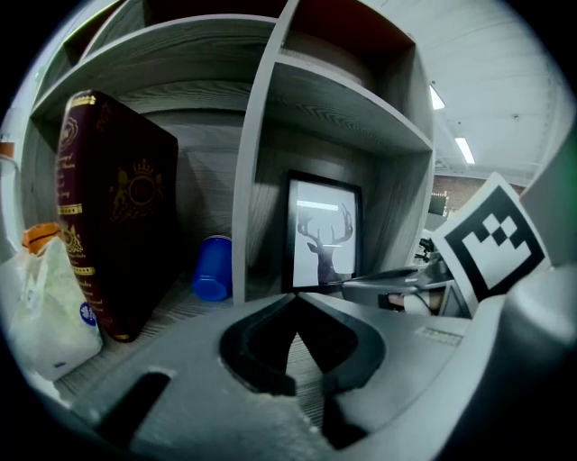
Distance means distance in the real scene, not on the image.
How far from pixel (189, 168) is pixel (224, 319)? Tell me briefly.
Roughly 22.7 centimetres in a straight line.
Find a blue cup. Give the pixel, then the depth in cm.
(212, 267), 15.8 centimetres
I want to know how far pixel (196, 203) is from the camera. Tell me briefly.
Depth: 19.6 centimetres.
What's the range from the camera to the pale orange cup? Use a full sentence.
I don't see any pale orange cup in this image.
